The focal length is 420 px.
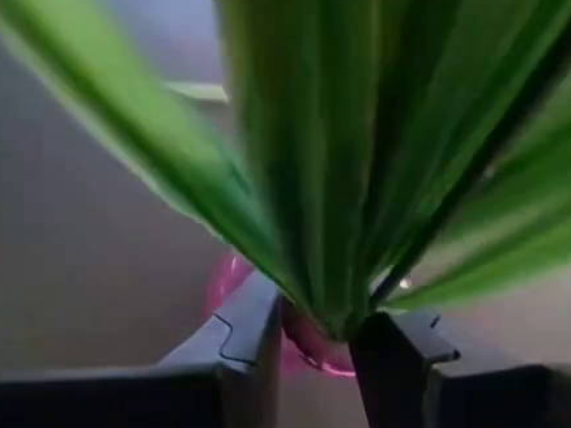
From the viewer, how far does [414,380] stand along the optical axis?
2.58 inches

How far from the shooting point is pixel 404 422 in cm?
7.0

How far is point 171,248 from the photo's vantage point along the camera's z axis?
241 mm

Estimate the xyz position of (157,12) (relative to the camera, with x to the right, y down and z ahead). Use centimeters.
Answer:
(-9.8, -15.4, 31.9)

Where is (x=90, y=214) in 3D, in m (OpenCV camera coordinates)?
(-0.110, 0.000, 0.237)

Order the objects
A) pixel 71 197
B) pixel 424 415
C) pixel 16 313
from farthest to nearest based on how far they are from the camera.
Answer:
pixel 71 197 > pixel 16 313 > pixel 424 415

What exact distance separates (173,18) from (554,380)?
0.34m

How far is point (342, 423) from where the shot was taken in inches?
8.87

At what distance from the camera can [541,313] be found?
0.29 meters

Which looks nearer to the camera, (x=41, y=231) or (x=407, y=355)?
(x=407, y=355)

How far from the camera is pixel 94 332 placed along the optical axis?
0.21 meters

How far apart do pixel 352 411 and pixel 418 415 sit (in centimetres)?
18.2

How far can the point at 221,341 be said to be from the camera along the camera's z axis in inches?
2.58

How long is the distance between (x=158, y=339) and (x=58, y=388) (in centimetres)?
19.7

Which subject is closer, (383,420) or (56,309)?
(383,420)

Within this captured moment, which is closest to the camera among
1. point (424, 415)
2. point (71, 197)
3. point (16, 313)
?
point (424, 415)

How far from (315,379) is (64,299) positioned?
13.8 centimetres

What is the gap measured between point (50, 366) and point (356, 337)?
174 millimetres

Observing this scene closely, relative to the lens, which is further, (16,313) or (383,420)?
(16,313)

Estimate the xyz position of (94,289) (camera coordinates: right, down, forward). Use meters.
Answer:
(-0.100, 0.039, 0.221)

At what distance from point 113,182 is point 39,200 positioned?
4.0 cm

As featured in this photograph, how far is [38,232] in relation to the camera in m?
0.23

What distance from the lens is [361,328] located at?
0.09 metres
